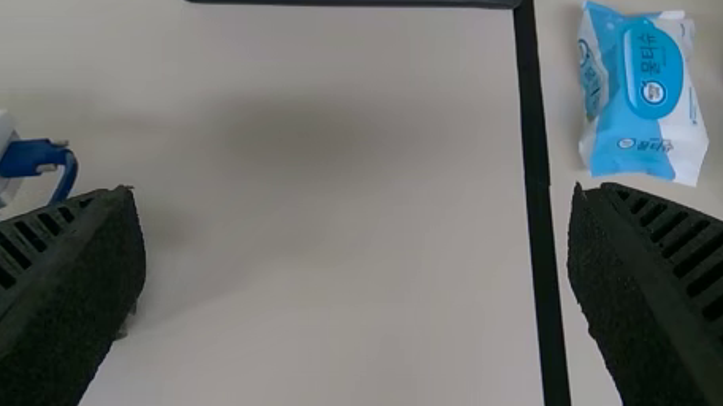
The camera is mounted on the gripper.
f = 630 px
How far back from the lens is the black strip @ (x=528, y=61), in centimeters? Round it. The depth is 52 cm.
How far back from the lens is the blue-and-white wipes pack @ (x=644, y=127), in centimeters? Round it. The depth is 44 cm.
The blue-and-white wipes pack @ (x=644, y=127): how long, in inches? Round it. It comes to about 5 in.
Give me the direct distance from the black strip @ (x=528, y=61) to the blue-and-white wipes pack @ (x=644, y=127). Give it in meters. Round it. Straight line: 0.12 m.
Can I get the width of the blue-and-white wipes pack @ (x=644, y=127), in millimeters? About 80 mm.
